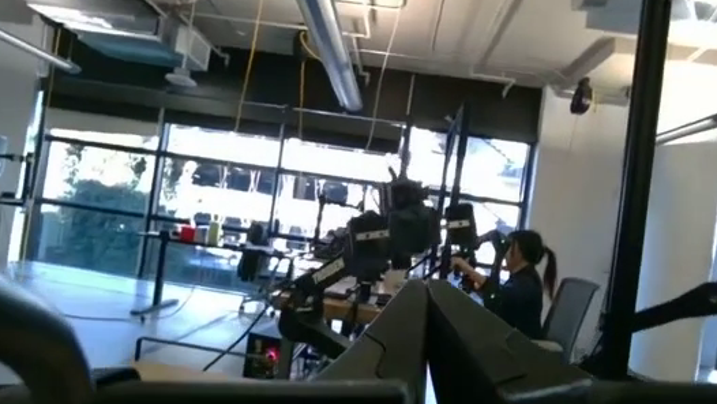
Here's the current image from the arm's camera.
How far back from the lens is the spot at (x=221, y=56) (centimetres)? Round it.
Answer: 496
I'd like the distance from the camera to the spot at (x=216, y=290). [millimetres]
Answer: 4541
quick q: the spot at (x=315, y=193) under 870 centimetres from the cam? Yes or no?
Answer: yes
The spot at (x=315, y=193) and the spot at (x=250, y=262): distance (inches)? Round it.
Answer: 38
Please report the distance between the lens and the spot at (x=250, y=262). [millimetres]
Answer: 4395
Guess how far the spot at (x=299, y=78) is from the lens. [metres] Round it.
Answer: 4.83
